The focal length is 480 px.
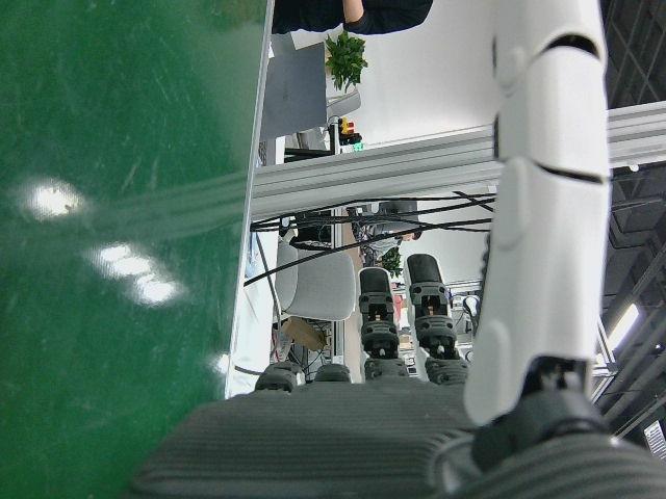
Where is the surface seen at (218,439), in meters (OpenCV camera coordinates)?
(-0.021, 0.034, 0.088)

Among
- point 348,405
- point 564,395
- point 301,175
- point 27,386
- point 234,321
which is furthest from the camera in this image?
point 301,175

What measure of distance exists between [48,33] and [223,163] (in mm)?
168

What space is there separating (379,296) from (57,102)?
16.1 cm

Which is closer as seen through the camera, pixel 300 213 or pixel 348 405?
pixel 348 405

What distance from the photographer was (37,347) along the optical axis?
150 millimetres

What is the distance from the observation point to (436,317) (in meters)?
0.22

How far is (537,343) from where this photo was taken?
7.0 centimetres

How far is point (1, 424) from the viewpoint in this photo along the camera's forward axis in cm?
13.3

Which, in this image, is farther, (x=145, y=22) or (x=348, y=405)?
(x=145, y=22)

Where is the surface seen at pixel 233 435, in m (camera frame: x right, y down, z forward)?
(-0.019, 0.034, 0.089)

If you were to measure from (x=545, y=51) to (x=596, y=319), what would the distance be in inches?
1.75

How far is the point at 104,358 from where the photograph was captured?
18.1 centimetres

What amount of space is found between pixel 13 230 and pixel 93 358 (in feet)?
0.18

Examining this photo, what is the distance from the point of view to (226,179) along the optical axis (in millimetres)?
338

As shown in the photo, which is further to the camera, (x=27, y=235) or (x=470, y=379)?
(x=27, y=235)

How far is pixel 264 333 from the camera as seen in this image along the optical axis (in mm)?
1229

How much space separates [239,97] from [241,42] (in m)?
0.06

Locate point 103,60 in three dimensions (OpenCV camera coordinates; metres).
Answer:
(-0.098, -0.082, 0.205)

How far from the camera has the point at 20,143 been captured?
0.15m

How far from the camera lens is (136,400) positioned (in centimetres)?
19.8

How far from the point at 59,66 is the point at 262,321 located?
3.567ft

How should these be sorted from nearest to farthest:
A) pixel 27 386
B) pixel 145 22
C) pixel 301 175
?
pixel 27 386 → pixel 145 22 → pixel 301 175
